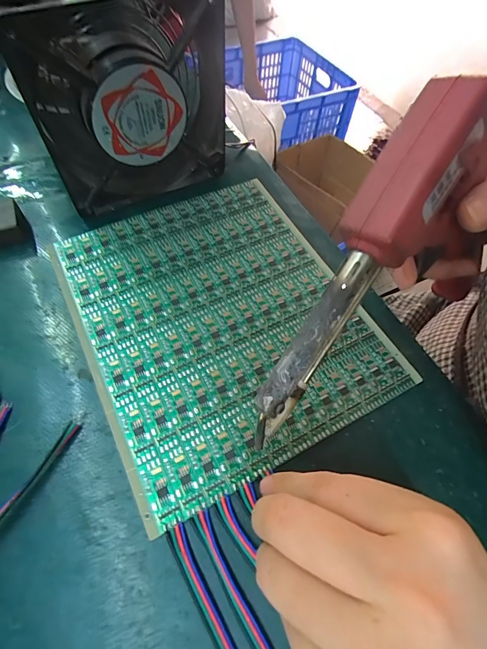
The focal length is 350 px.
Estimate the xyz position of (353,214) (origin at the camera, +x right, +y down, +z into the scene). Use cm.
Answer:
(4.7, -4.7, 14.9)

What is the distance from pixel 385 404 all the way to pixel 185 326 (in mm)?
125

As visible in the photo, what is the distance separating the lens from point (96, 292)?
0.732 ft

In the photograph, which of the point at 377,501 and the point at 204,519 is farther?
the point at 204,519

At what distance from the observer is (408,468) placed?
0.18m

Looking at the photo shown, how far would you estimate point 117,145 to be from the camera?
0.23m

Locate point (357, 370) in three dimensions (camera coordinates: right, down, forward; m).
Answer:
(0.066, 0.027, 0.204)

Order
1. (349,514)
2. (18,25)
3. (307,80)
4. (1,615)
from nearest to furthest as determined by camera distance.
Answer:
1. (349,514)
2. (1,615)
3. (18,25)
4. (307,80)

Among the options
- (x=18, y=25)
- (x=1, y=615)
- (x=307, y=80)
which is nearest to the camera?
(x=1, y=615)

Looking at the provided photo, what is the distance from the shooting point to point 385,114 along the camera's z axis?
65.78 inches

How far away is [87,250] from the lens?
0.24 m

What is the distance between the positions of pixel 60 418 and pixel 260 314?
12.7 cm

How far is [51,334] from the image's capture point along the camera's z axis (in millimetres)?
213

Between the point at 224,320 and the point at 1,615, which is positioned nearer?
the point at 1,615

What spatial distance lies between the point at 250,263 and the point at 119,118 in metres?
0.12

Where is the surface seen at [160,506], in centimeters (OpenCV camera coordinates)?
(-3.9, 8.5, 16.4)

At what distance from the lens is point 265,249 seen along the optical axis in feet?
0.82

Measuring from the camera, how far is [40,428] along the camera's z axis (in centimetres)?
18.1

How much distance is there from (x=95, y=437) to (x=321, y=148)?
122.8cm

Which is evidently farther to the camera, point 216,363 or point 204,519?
point 216,363

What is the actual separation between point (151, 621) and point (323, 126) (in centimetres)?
133.6

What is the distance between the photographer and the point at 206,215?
0.26 m

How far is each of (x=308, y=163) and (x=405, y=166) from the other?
1.15 metres
